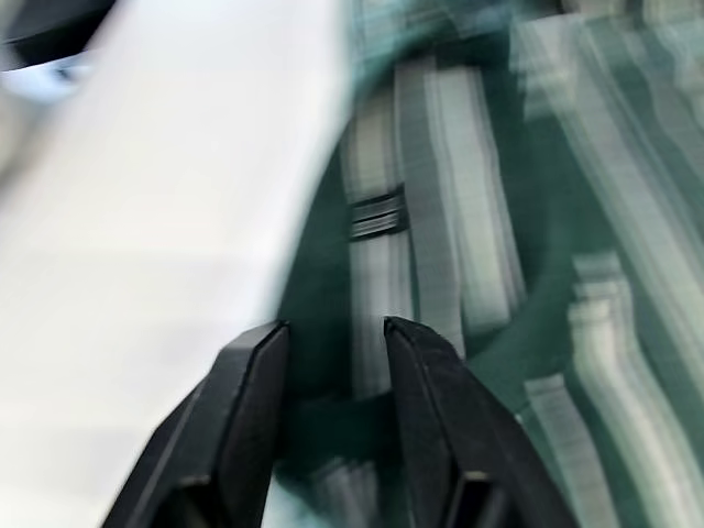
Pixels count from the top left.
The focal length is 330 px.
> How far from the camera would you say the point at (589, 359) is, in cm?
9.1cm
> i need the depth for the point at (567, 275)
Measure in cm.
10.2cm
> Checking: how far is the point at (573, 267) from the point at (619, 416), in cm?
4.3cm
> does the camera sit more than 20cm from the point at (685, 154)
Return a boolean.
False
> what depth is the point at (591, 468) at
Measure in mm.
85mm
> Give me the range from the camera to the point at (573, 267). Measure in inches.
4.0in
